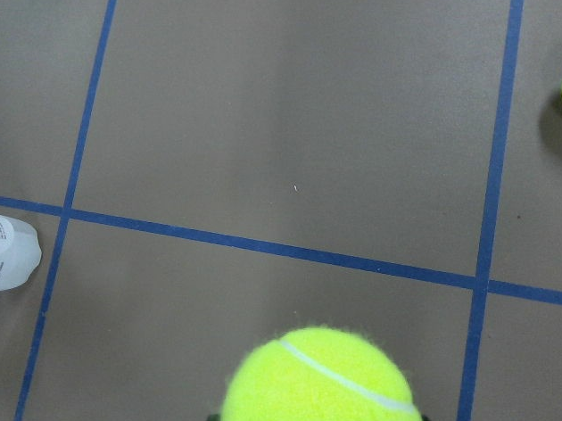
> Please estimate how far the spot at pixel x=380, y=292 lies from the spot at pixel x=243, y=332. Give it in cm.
12.4 cm
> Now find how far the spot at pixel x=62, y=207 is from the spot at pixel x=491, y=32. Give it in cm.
43.8 cm
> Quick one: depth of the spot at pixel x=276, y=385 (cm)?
14.3 cm
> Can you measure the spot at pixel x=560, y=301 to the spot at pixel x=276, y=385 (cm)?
27.2 cm
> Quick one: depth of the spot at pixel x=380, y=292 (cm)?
34.2 cm
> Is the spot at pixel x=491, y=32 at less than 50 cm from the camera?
yep
